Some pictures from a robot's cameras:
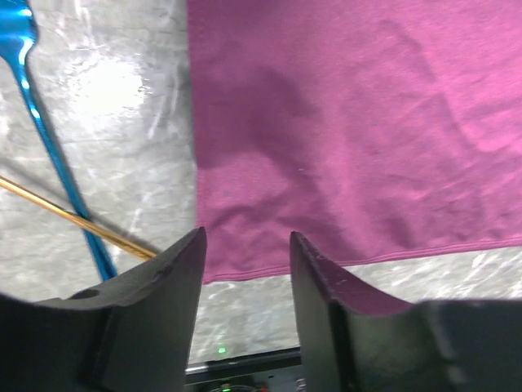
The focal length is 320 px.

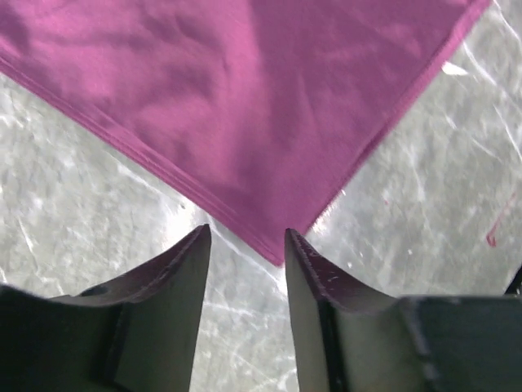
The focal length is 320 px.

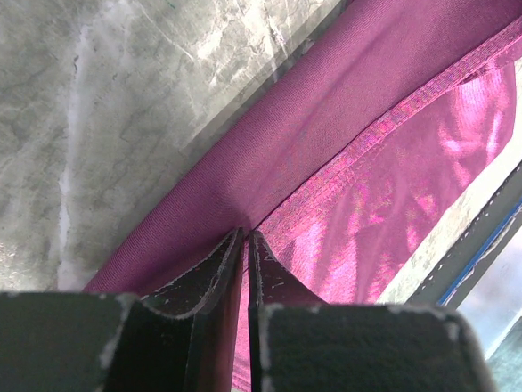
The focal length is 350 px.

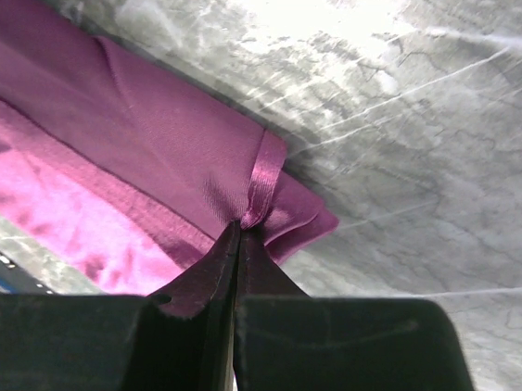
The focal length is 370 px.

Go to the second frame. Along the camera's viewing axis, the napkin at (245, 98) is 0.210m out.
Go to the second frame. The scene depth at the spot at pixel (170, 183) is 0.219m.
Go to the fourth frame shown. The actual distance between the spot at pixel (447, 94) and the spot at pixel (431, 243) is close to 0.054m.
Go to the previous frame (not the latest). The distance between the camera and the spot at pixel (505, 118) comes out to 0.233m.
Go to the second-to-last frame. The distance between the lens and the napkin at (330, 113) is 0.153m.
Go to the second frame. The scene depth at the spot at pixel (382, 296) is 0.077m.
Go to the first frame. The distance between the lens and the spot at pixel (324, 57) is 0.161m.
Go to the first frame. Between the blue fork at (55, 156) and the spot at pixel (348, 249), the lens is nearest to the blue fork at (55, 156).
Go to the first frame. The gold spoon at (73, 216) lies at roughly 0.177m from the camera.
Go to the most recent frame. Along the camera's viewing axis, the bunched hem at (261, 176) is 0.121m out.
